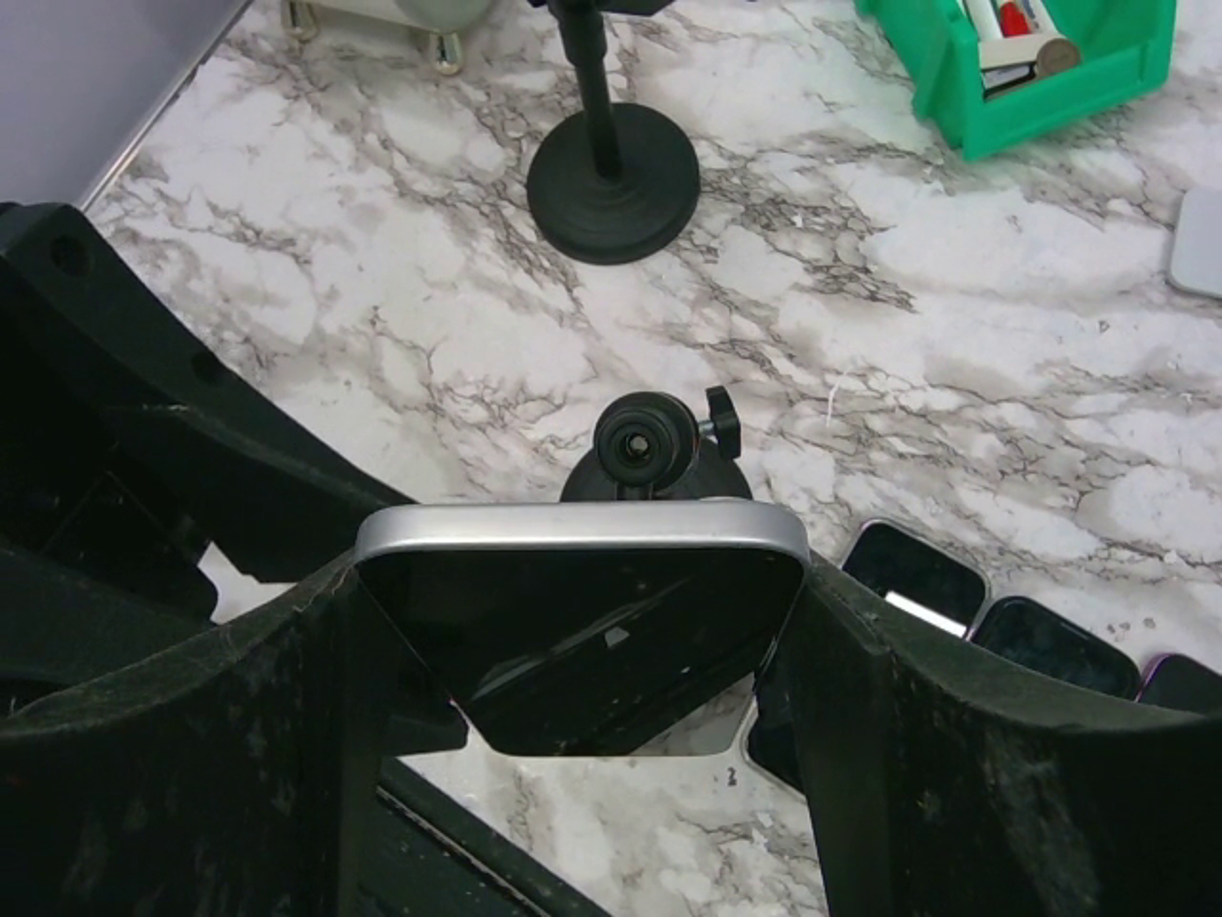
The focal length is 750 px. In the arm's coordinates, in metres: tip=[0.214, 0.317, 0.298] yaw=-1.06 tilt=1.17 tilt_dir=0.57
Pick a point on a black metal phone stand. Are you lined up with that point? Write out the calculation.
Black metal phone stand: at (613, 182)
Spot straight below the gripper: (587, 562)
Error right in the picture ≈ -0.030 m, ignoring height (the point only appears right of the landing spot because of the viewpoint)
Error up in the picture ≈ 0.280 m
Picture right, in the arm's axes = (cos(yaw), sin(yaw)) = (cos(-1.06), sin(-1.06)) = (0.489, -0.872)
Picture up, in the arm's axes = (-sin(yaw), cos(yaw)) = (0.872, 0.489)
Move = error right × picture right + error up × picture up = -0.030 × (0.489, -0.872) + 0.280 × (0.872, 0.489) = (0.229, 0.163) m
New position = tip + move = (0.214, 0.317) + (0.229, 0.163) = (0.443, 0.480) m
Distance to move = √(0.229² + 0.163²) = 0.281 m
Lined up (within 0.02 m)? 0.281 ≥ 0.02, so no
